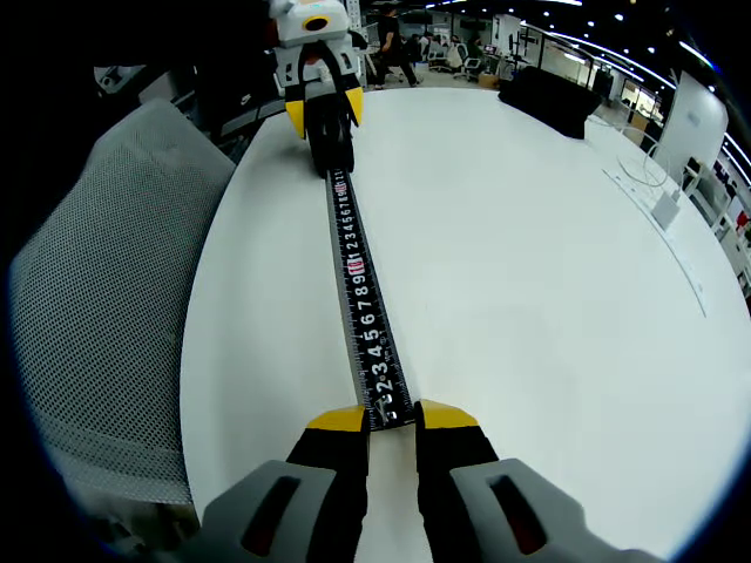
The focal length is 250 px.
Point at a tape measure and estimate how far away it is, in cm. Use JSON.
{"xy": [373, 358], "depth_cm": 13.3}
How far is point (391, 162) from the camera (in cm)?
25.6
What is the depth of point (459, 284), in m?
0.164
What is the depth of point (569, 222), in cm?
19.2
